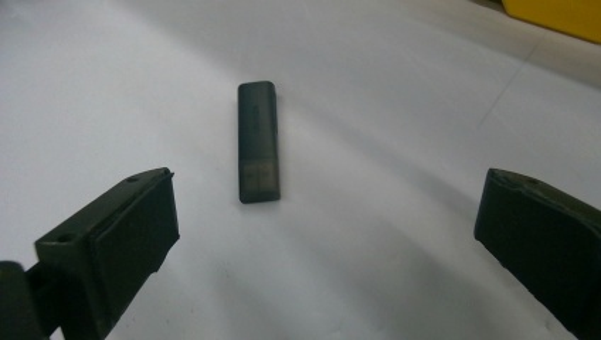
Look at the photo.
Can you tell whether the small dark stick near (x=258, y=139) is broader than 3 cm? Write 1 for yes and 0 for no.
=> 0
